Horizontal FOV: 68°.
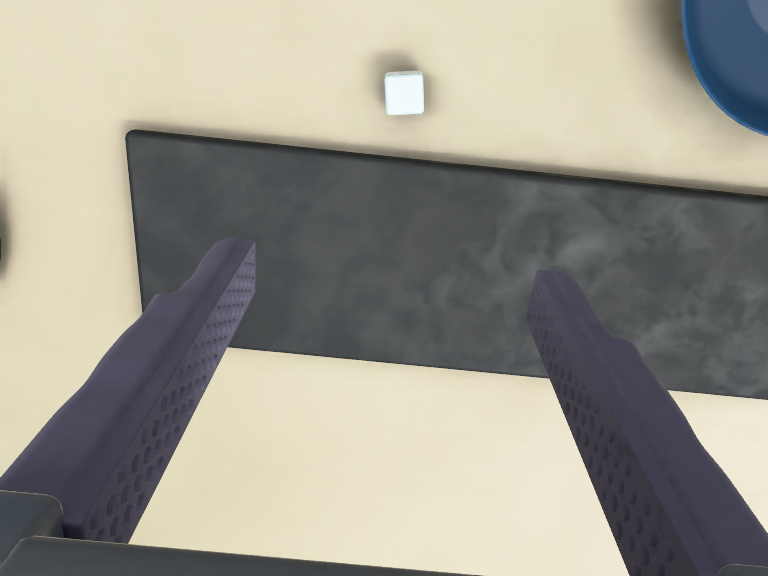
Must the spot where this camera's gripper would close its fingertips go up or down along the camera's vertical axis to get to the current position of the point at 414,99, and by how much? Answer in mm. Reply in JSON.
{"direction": "up", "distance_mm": 135}

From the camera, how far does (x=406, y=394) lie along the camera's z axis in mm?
564

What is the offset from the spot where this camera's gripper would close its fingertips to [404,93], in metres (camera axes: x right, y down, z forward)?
(0.012, -0.138, 0.244)

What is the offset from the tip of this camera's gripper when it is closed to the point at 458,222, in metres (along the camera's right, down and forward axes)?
(0.058, -0.051, 0.297)

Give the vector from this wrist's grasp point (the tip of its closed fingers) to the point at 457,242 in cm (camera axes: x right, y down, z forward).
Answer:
(5.8, -3.5, 30.5)

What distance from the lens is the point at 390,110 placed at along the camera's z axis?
0.418m

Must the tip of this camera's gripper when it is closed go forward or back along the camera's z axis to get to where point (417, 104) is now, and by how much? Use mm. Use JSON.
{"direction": "forward", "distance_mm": 248}

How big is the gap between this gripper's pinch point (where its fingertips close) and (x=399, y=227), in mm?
304

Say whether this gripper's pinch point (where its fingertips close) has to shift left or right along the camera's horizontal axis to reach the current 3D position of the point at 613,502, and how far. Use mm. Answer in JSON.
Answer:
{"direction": "right", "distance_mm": 38}

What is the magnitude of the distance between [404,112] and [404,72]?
30mm

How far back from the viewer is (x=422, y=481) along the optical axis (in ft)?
2.012

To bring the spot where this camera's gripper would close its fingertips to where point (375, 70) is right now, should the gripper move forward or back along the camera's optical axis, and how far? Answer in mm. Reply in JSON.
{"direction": "forward", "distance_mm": 264}

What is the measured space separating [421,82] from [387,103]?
2.8cm

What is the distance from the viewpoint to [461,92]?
438 millimetres

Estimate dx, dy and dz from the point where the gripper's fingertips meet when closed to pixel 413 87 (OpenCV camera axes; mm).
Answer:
(18, -142, 242)

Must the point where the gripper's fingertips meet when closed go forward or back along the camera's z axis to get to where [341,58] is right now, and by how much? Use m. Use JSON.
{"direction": "forward", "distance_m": 0.261}

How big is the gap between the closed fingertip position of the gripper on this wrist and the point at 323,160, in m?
0.298

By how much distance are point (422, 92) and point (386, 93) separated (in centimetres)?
2.6

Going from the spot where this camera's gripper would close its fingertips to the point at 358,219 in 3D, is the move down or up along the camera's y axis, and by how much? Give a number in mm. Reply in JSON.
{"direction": "up", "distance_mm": 54}

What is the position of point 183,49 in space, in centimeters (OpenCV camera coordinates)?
(-15.1, -17.9, 42.9)
